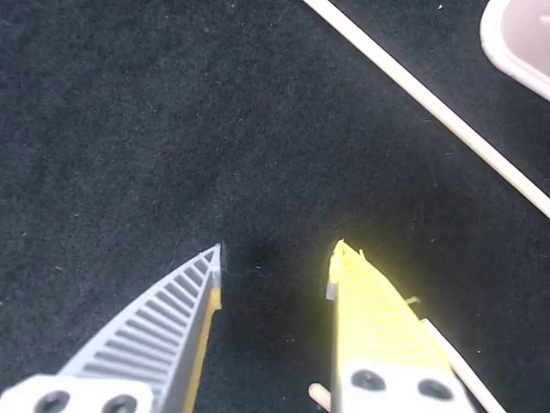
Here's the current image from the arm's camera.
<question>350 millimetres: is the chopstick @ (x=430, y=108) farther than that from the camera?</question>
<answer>No.</answer>
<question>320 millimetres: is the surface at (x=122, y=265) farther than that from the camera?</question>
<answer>No.</answer>
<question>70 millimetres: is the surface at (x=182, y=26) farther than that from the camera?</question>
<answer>Yes.</answer>
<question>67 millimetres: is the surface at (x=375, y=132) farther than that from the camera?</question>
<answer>Yes.</answer>
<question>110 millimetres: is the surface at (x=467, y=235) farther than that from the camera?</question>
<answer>Yes.</answer>
